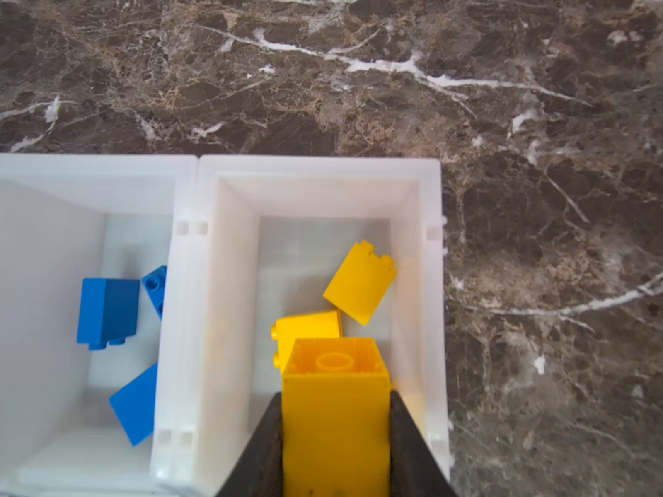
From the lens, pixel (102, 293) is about 7.1 inches away.
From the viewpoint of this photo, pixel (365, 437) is 3.0 inches away.
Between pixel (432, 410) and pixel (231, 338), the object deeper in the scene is pixel (231, 338).
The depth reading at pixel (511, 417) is 7.6 inches.
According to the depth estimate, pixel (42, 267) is 6.8 inches from the camera.
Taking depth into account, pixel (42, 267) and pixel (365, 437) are 8.3 inches apart.
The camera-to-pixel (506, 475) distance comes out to 7.5 inches.
